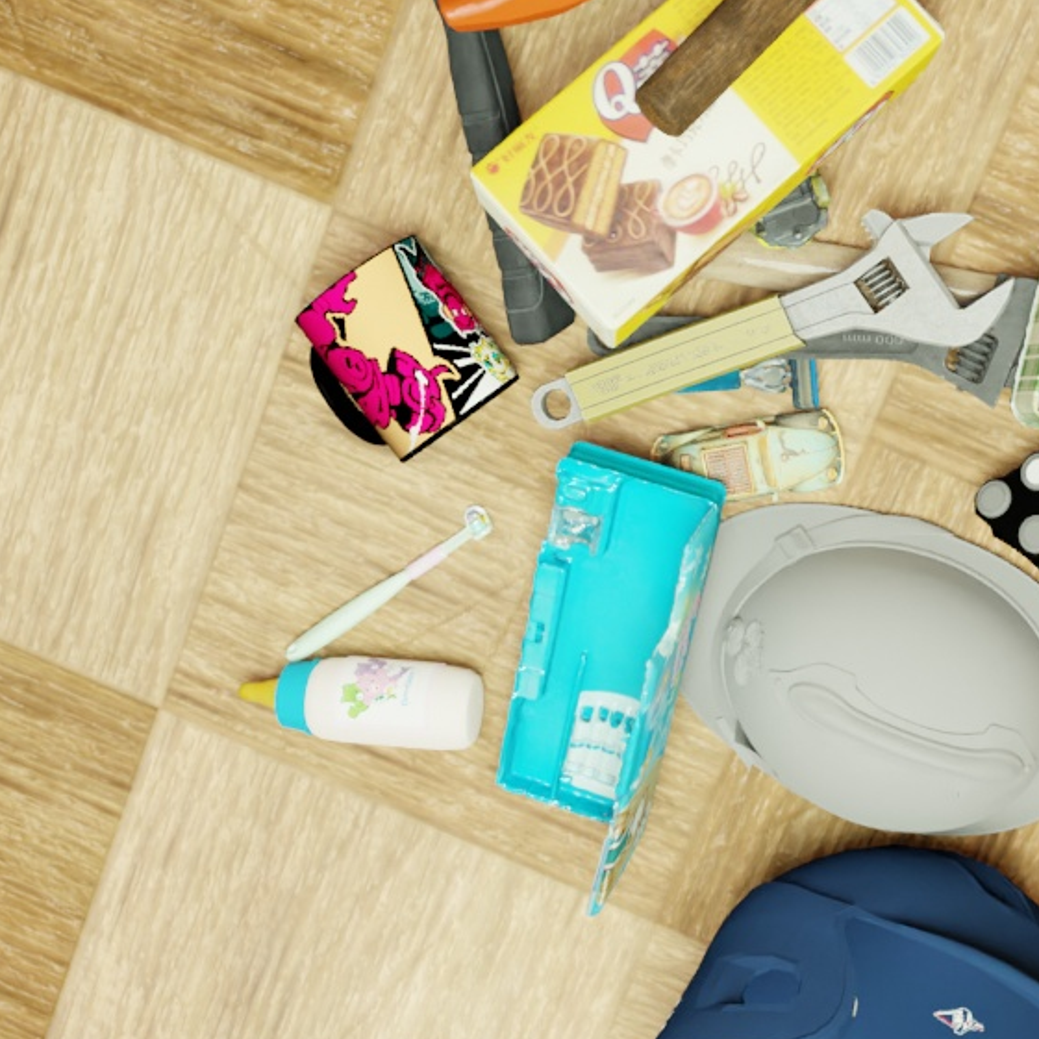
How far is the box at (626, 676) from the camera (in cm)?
92.9
